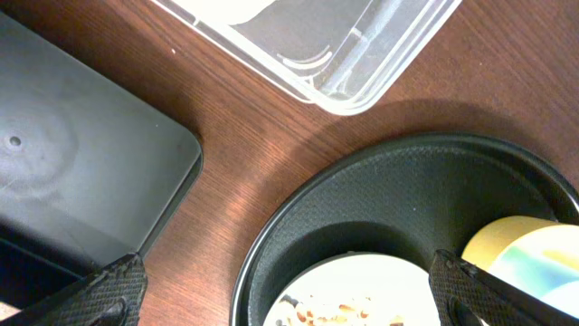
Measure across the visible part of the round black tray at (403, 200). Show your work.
True size ~ 27.8 cm
Edge pixels: (246, 258), (545, 162)
Size in the image = sqrt((545 - 246)**2 + (258 - 162)**2) = 314 px
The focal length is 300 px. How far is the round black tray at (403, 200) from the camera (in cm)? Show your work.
Distance from the camera = focal length * true size / size in the image = 300 * 27.8 / 314 = 26.6 cm
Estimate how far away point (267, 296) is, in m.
0.281
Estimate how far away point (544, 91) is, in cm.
26.5
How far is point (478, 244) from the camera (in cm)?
27.1
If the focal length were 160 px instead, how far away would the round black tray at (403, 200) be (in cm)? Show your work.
Distance from the camera = focal length * true size / size in the image = 160 * 27.8 / 314 = 14.2 cm
